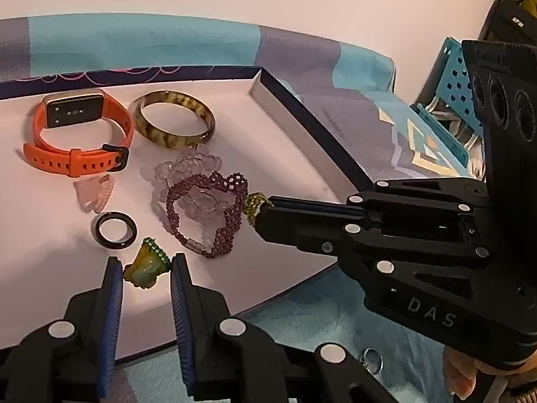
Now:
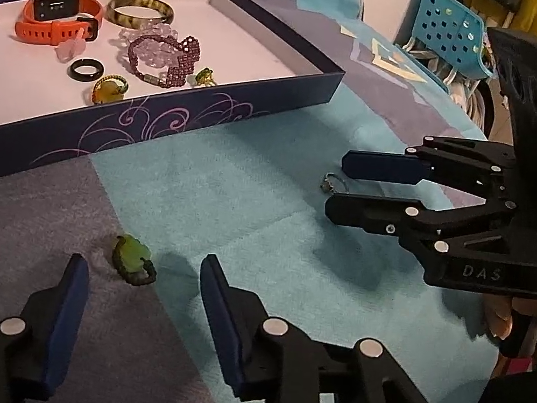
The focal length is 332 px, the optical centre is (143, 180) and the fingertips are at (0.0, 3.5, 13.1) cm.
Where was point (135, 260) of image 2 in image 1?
out of view
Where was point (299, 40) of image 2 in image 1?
[347, 159]
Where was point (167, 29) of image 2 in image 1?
[210, 160]
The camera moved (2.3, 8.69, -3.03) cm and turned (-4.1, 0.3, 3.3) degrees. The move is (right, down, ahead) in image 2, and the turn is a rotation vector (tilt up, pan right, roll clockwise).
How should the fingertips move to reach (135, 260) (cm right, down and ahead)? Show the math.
Same point in image 1: out of view, so can't triangulate
Depth ~ 12.6 cm
Right of the camera = (x - centre x) * depth / focal length = (135 - 143) * 12.6 / 332 = -0.3 cm
Down from the camera = (y - centre y) * depth / focal length = (260 - 180) * 12.6 / 332 = 3.0 cm
From the fingertips = (right, down, depth) - fingertips = (-0.3, 3.0, 12.6) - (0.0, 3.5, 13.1) = (-0.3, -0.5, -0.5) cm
Between the fingers? yes
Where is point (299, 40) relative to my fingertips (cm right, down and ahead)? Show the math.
Same point in image 1: (347, 159)
Lens distortion: too large to triangulate
Depth ~ 24.5 cm
Right of the camera ~ 13.4 cm
Down from the camera ~ -12.1 cm
From the fingertips = (right, down, depth) - fingertips = (13.4, -12.1, 24.5) - (0.0, 3.5, 13.1) = (13.4, -15.6, 11.4) cm
Between the fingers? no
